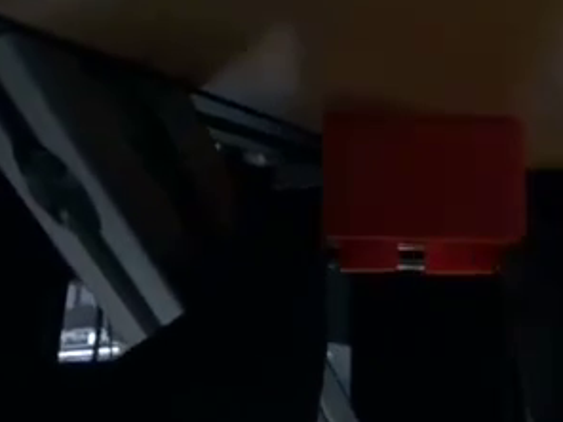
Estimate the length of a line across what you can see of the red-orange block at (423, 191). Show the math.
True span ≈ 3.1 cm
Edge pixels: (324, 191), (525, 191)
Span in pixels = 525 - 324 = 201 px
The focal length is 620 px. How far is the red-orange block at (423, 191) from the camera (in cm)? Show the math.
Distance = focal length * true span / span in pixels = 620 * 3.1 / 201 = 9.6 cm
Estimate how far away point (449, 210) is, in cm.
9.3
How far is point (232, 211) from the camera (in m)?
0.095
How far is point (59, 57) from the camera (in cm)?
7.3
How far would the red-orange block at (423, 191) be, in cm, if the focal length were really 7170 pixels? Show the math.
Distance = focal length * true span / span in pixels = 7170 * 3.1 / 201 = 110.6 cm
